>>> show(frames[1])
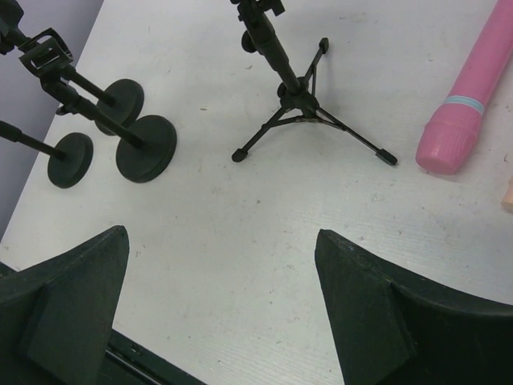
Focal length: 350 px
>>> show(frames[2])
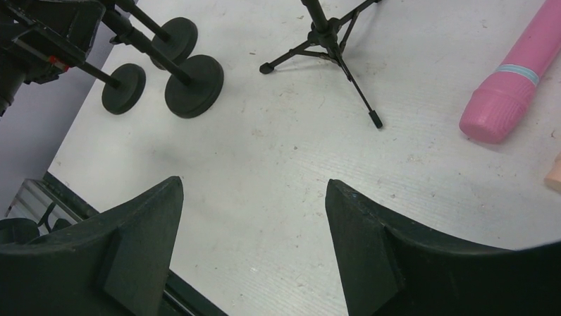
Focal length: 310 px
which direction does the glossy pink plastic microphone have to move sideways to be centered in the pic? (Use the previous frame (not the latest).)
left
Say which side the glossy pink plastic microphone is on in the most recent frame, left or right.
right
